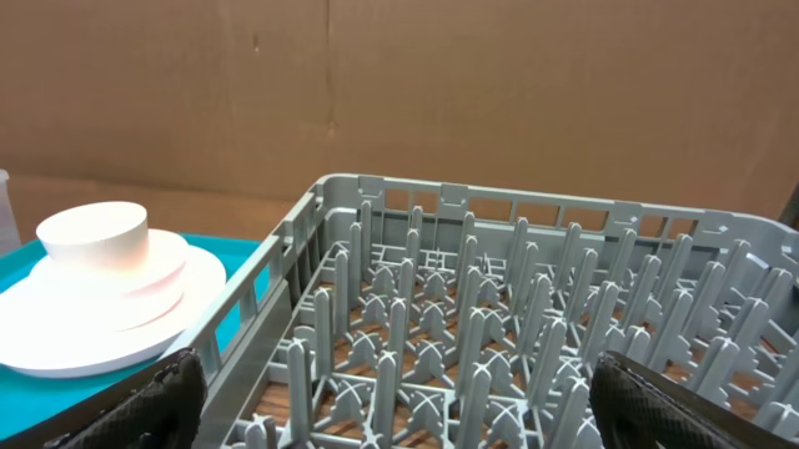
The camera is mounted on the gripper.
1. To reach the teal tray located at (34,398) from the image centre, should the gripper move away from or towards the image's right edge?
away from
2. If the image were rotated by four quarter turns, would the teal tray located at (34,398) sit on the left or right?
left
